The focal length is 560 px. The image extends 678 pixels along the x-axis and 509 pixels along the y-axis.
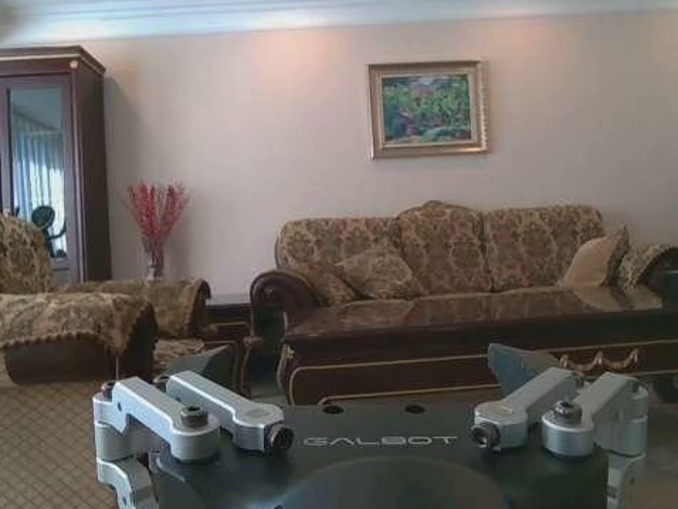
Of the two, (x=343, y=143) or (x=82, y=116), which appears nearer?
(x=82, y=116)

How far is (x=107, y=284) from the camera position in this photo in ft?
7.32

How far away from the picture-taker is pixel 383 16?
12.314ft

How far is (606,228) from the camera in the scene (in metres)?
3.79

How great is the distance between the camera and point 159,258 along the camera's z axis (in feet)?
11.56

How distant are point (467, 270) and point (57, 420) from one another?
2.53 metres

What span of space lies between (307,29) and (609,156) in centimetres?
224.4

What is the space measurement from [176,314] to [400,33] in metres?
2.58

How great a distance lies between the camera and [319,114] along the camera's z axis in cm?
373.6

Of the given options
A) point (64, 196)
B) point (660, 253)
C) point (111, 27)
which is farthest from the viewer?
point (111, 27)

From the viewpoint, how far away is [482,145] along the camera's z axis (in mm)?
3764

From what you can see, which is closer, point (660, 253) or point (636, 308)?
point (636, 308)

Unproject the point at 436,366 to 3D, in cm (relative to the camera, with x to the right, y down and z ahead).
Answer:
(28.6, 33.1, 167.0)

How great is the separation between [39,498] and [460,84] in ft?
10.95

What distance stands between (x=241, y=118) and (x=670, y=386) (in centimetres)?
285.4

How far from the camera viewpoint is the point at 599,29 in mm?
3812

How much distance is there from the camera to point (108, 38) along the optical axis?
368.2 cm

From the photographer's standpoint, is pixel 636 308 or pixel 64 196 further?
pixel 64 196

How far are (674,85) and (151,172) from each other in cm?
364.1

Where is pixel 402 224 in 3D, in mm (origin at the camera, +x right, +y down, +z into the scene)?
(394, -187, 3512)

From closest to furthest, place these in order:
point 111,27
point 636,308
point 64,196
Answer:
point 636,308 → point 64,196 → point 111,27

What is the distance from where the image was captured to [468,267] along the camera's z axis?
343.6 cm

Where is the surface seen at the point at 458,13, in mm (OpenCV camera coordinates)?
(824, -1660, 3774)
